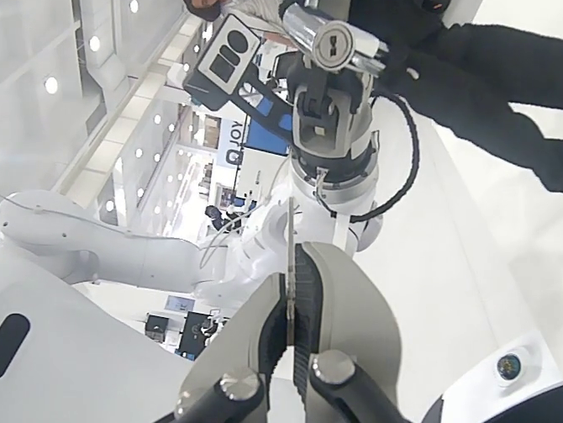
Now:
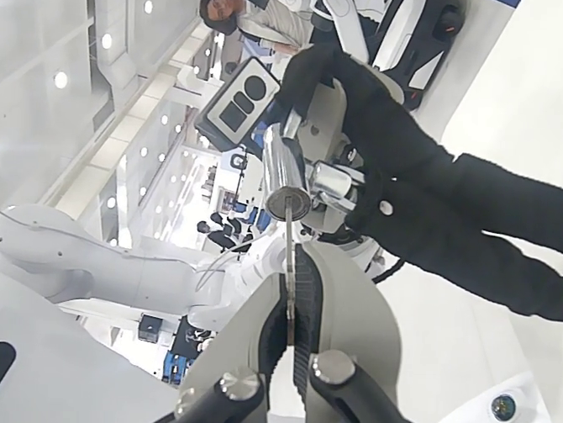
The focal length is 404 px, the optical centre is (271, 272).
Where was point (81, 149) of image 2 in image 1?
[76, 153]
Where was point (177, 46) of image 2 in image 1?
[166, 44]
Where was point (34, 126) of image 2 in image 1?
[27, 133]
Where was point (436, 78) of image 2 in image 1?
hidden
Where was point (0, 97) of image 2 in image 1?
out of view
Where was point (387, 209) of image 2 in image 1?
moved
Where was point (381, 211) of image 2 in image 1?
moved
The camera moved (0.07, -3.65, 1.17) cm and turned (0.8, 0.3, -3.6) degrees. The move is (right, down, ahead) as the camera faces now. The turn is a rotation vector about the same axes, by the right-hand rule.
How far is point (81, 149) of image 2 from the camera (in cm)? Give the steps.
Same point in image 1: (76, 153)
Lens distortion: too large to triangulate
Depth ≈ 492.5 cm
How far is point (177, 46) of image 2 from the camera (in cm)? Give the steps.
Same point in image 1: (166, 44)
Lens distortion: too large to triangulate
Depth ≈ 591.5 cm
